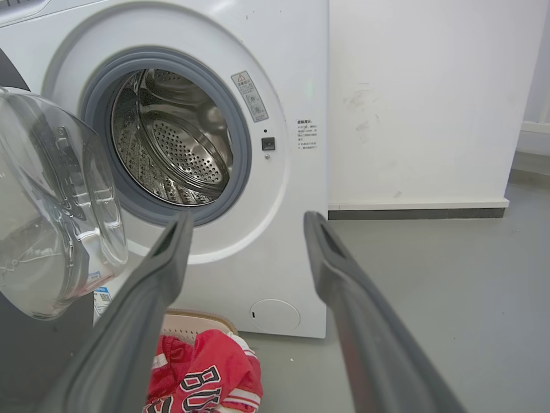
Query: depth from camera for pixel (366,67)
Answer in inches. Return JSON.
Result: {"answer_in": 36.9}
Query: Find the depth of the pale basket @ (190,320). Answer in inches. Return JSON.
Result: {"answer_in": 23.2}
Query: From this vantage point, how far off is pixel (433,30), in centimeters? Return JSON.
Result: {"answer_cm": 87.2}
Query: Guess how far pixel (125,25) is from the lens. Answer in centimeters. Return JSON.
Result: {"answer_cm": 41.3}
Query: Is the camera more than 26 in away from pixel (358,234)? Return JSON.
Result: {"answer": true}
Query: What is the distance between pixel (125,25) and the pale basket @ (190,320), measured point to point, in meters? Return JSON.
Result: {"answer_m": 0.562}
